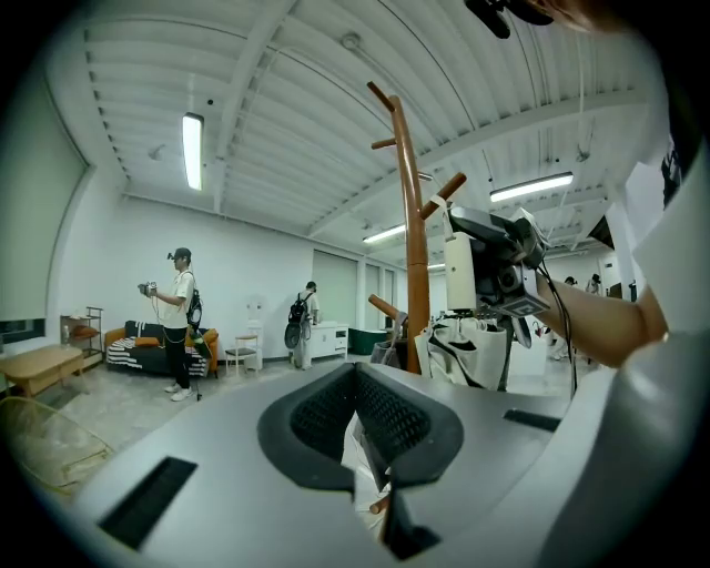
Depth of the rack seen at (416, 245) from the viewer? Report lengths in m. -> The depth is 0.27 m.
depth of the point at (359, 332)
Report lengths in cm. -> Looks like 516 cm.
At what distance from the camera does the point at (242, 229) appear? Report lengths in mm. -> 3554 mm.
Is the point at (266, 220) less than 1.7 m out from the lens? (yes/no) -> no
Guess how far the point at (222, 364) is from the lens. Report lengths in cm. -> The camera is 297 cm from the point at (222, 364).
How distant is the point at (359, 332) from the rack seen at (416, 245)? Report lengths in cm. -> Best guess: 515 cm.
